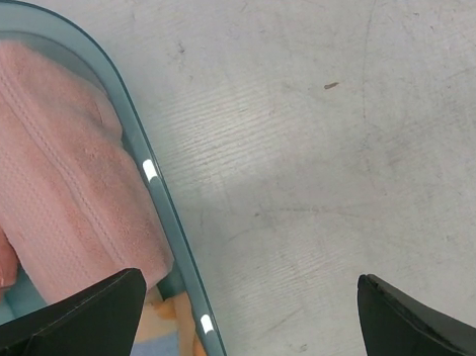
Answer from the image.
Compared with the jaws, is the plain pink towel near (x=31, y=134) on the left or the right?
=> left
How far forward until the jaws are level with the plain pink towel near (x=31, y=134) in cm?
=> 12.1cm
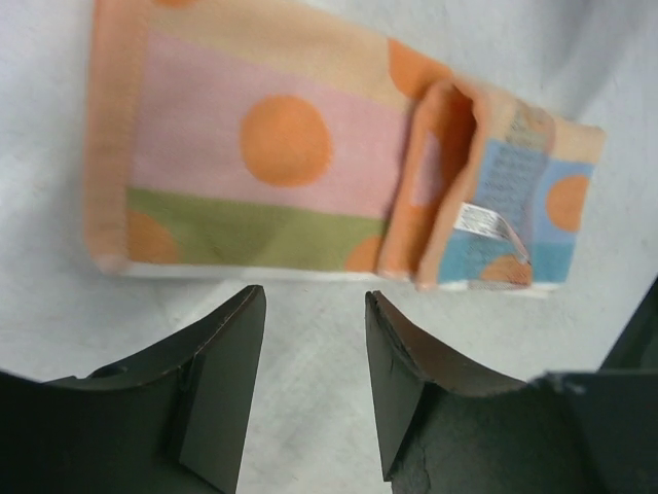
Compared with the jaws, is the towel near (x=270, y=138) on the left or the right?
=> left
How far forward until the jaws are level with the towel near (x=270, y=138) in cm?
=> 7.8cm
